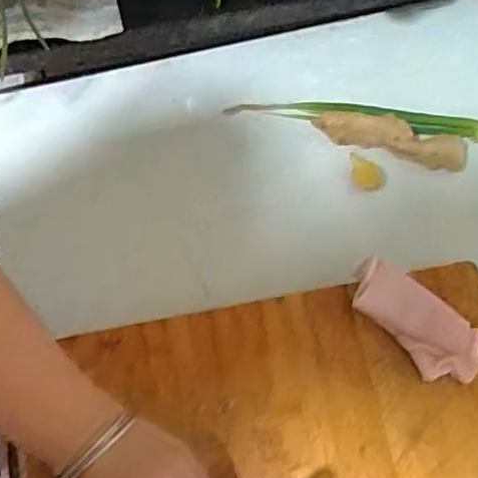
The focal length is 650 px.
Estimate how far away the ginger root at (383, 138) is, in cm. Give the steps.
Opposite edges: (313, 117), (466, 157)
Physical size ≈ 14.8 cm
Size in pixels = √((466 − 313)² + (157 − 117)²) = 158 px
Distance = focal length × physical size / size in pixels = 650 × 14.8 / 158 = 60.9 cm
